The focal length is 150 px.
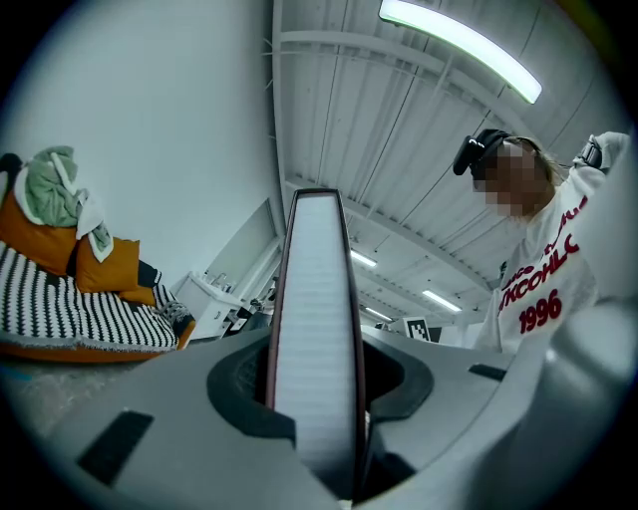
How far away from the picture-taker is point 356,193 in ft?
7.115

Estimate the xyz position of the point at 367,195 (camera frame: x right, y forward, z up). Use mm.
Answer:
(743, 2111, 859)

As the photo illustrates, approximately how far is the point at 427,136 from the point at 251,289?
5007 millimetres

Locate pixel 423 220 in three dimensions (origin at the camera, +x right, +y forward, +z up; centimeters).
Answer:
(155.1, 192.8, 47.9)

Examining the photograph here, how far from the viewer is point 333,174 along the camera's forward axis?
2.083 metres

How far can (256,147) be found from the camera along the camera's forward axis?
164.5cm

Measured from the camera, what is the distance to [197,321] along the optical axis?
1371 millimetres

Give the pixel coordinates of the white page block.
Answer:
(314, 329)

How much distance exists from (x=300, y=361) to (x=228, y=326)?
9.521 feet

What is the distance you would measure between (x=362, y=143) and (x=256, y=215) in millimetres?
2198

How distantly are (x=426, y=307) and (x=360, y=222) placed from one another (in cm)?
337.9

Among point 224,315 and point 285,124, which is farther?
point 224,315

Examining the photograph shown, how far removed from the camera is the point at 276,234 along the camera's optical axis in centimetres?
405.7

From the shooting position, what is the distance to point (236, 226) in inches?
84.12

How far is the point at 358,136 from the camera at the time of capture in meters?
1.470

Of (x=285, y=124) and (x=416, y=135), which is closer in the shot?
(x=416, y=135)

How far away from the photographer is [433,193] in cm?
154.7
